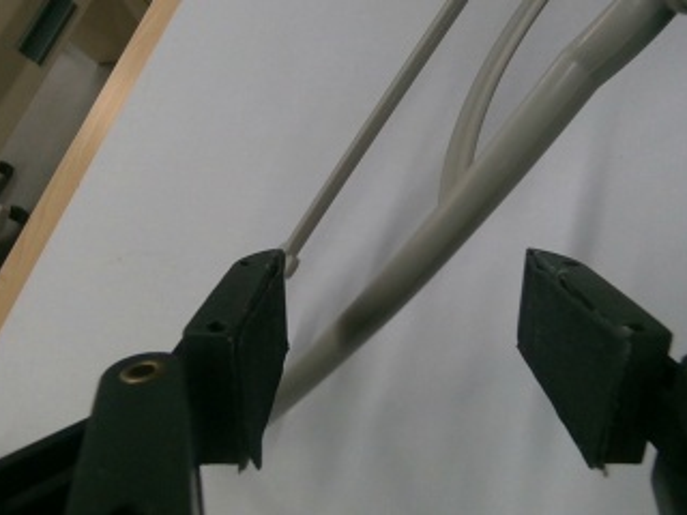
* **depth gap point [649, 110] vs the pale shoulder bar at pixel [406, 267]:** 0.083 metres.
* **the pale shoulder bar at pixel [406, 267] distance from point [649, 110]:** 0.157 metres.
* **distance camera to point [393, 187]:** 0.242 metres.
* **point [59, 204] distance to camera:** 0.427 metres.
